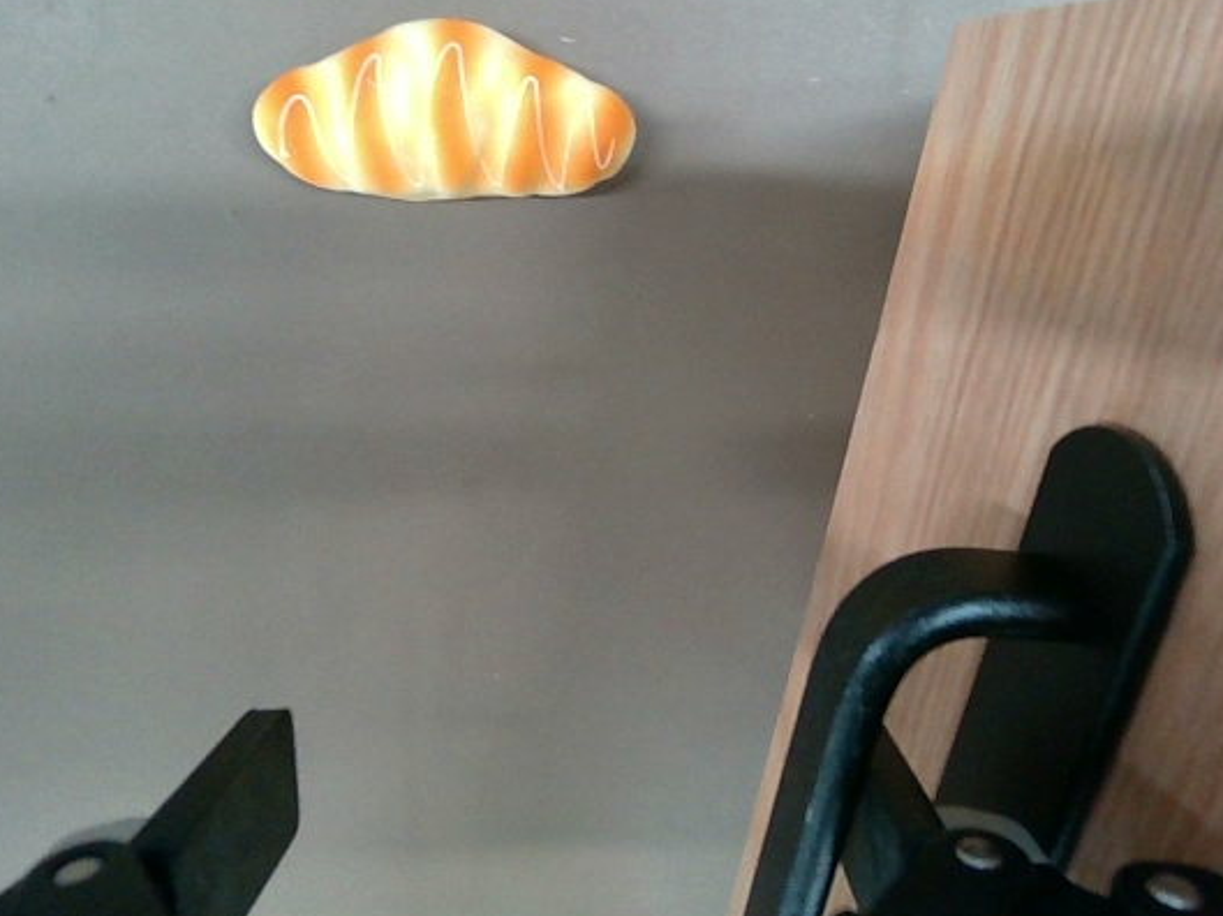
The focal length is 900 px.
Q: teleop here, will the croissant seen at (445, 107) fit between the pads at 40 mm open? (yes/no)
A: No.
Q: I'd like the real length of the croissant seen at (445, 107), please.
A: Approx. 13.5 cm.
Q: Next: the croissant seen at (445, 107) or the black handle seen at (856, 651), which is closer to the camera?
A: The black handle.
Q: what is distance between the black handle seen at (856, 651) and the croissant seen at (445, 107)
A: Approx. 24.3 cm.
